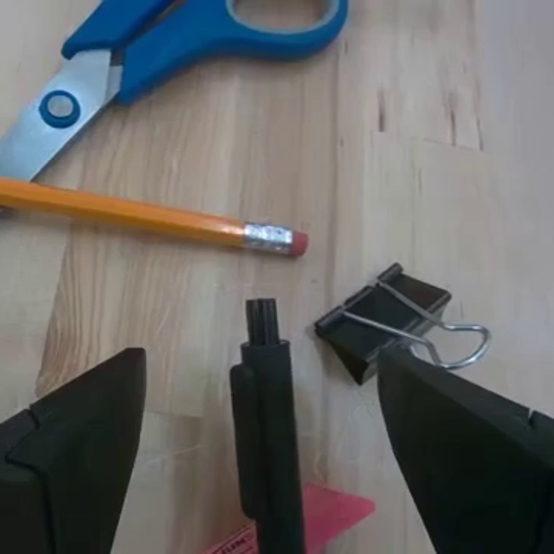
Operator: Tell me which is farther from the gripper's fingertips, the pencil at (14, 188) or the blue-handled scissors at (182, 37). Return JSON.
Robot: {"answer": "blue-handled scissors"}
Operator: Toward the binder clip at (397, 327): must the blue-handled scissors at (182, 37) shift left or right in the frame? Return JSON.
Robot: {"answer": "right"}
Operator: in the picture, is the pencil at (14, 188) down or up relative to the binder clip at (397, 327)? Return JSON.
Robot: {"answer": "up"}
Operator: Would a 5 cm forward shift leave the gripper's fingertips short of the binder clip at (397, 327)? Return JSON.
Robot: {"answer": false}
